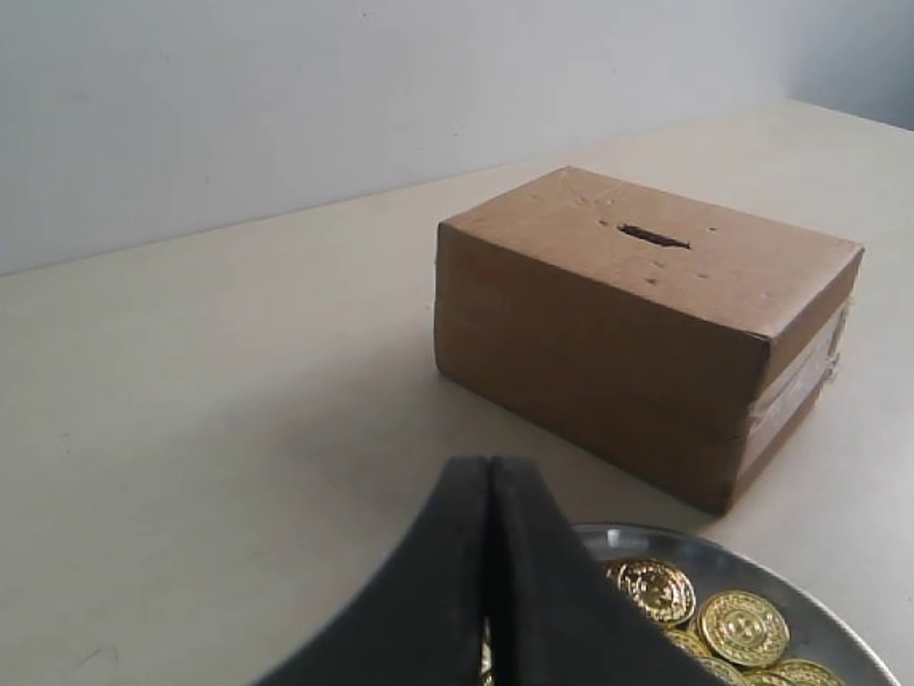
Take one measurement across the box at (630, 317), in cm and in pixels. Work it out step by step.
Real size ≈ 16.3 cm
Edges: (594, 451), (664, 193)
Size in the image = √((664 - 594)² + (451 - 193)²) = 267 px
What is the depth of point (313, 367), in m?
0.50
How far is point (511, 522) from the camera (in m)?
0.10
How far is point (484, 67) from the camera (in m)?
0.76
